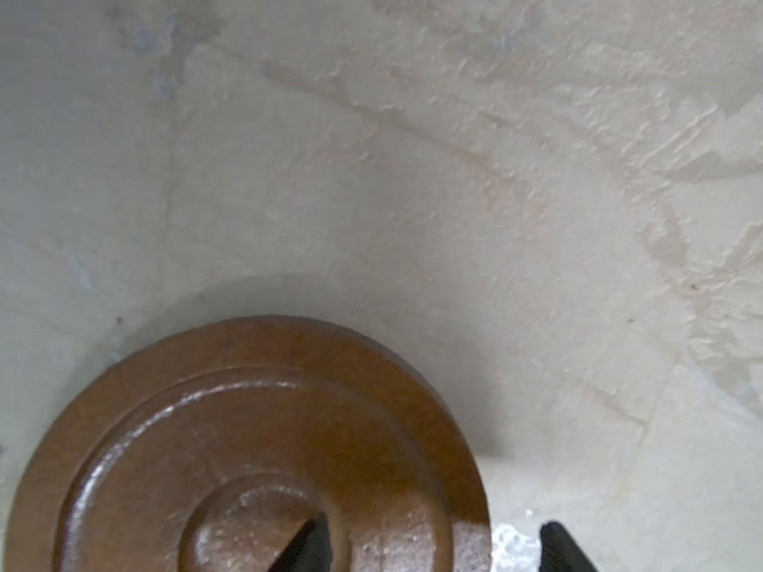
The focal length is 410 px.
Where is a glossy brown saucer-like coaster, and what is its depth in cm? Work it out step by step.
Location: (260, 423)
Edges: (14, 504), (485, 504)
Size in pixels = 485 - 14 = 471 px
Actual size: about 10.5 cm
Distance = focal length * actual size / size in pixels = 410 * 10.5 / 471 = 9.1 cm
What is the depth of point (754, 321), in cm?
11.9
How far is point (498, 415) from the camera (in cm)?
11.1
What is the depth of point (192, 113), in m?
0.097
